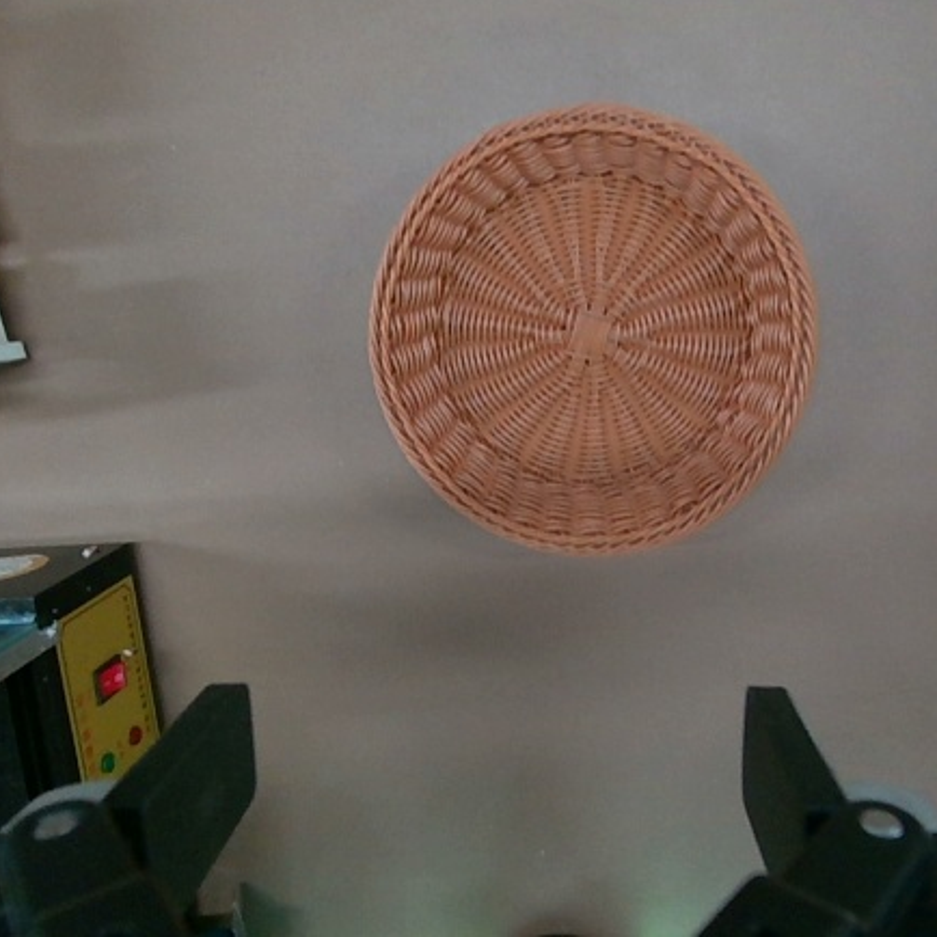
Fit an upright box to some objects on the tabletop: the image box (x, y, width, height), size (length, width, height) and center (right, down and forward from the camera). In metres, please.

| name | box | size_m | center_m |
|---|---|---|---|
| round wicker basket | [369, 106, 447, 449] | [0.284, 0.280, 0.057] | [0.084, -0.088, 0.561] |

